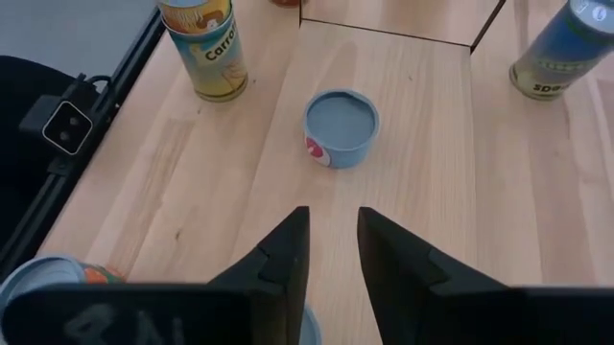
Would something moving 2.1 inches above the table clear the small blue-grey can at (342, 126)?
Yes.

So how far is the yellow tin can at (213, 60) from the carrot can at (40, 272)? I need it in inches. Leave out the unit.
9.0

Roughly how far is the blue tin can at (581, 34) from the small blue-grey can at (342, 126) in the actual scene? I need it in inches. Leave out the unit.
10.3

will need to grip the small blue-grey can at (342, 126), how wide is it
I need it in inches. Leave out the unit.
2.5

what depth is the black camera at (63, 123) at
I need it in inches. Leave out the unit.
11.8

